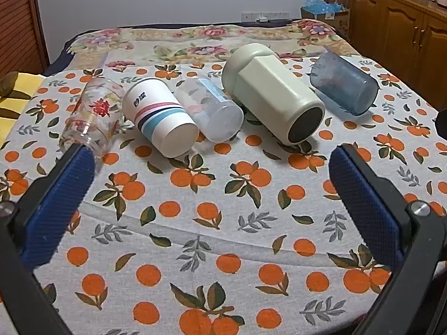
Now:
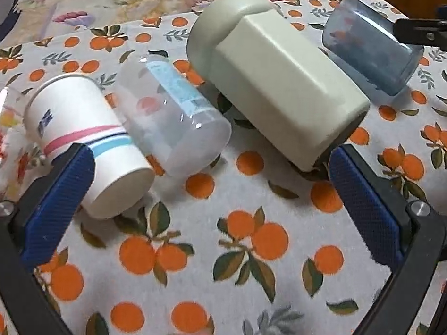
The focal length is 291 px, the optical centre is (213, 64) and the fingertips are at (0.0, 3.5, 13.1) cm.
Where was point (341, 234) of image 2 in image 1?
[306, 181]
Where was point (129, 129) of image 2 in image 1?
[185, 110]
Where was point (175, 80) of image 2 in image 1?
[214, 88]
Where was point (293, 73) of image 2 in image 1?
[278, 86]
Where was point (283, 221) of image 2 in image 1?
[269, 169]
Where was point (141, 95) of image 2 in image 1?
[192, 102]
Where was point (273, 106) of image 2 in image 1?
[266, 101]
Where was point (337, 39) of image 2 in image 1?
[323, 82]
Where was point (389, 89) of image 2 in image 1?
[354, 112]
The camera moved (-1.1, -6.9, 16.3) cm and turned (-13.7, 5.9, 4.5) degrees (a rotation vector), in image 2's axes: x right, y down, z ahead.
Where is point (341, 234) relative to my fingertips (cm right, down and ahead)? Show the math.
In image 1: (306, 181)
Lens distortion: too large to triangulate
Estimated depth ≈ 16.0 cm
Right of the camera ≈ 8.8 cm
Down from the camera ≈ 11.6 cm
Offset = (right, down, depth) - fingertips = (8.8, 11.6, 16.0) - (0.0, 3.5, 13.1) = (8.8, 8.1, 2.9) cm
Would closing now pinch that exact spot? no
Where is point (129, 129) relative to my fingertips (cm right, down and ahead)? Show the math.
In image 1: (185, 110)
Lens distortion: small
With the camera's turn undone = (185, 110) rotated by (13.7, -5.9, -4.5) degrees = (156, 43)
Parallax in y = 43 - 129 = -86 px
Pixels from centre = 43 - 64 = -21 px
Depth = (focal length × move down - pixels from centre × move ahead) / parallax = (291 × (-6.9) - (-21) × 16.3) / (-86) = (-2007.9 - (-342.3)) / (-86) = -1665.6 / (-86) = 19.4 cm
Right of the camera ≈ -5.9 cm
Down from the camera ≈ 4.5 cm
Offset = (right, down, depth) - fingertips = (-5.9, 4.5, 19.4) - (0.0, 3.5, 13.1) = (-5.9, 1.0, 6.3) cm
Would closing now pinch that exact spot? no
